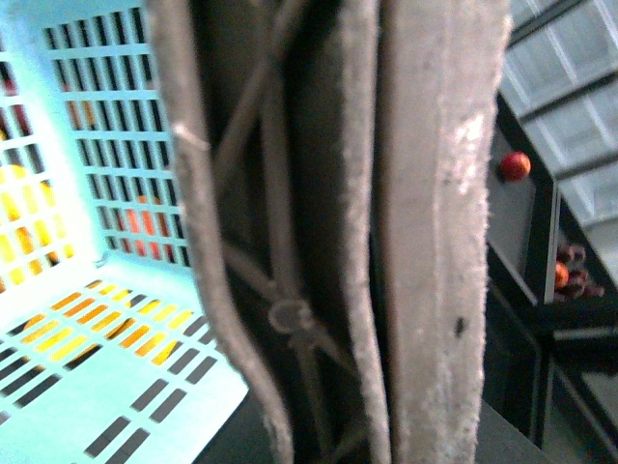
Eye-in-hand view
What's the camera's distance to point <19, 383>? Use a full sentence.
From the viewpoint of this photo, point <19, 383> is 188 mm away.
